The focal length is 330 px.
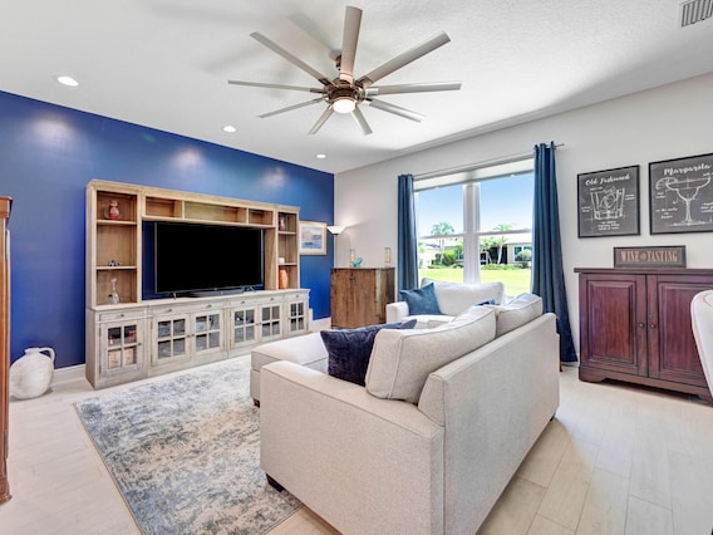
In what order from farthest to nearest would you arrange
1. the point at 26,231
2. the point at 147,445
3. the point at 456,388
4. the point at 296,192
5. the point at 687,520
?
the point at 296,192, the point at 26,231, the point at 147,445, the point at 687,520, the point at 456,388

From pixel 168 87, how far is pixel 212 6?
1185mm

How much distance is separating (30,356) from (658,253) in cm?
576

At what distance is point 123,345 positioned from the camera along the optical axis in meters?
3.12

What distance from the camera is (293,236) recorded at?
5.01 meters

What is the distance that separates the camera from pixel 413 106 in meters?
3.43

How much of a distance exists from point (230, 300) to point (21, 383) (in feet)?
6.34

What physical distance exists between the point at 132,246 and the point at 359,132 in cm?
295

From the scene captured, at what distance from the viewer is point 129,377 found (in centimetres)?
315

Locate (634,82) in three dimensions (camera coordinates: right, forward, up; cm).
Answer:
(250, 312, 167)

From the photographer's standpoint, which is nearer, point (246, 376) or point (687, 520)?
point (687, 520)

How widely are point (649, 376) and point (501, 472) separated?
231 centimetres

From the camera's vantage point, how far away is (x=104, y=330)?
3.01m

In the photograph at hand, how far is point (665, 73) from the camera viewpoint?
118 inches

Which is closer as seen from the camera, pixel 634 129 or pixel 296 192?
pixel 634 129

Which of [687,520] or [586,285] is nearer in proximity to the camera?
[687,520]

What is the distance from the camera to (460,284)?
4.30 metres

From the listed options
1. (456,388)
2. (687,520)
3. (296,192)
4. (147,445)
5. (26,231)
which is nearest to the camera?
(456,388)

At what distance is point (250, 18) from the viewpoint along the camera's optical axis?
2.12 m

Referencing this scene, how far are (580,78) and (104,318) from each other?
4833mm

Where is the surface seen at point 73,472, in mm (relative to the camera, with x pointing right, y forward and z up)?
(-1593, 1777, -1152)

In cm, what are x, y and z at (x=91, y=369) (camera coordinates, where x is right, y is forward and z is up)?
(-256, 305, -98)

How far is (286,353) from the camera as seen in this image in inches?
93.4
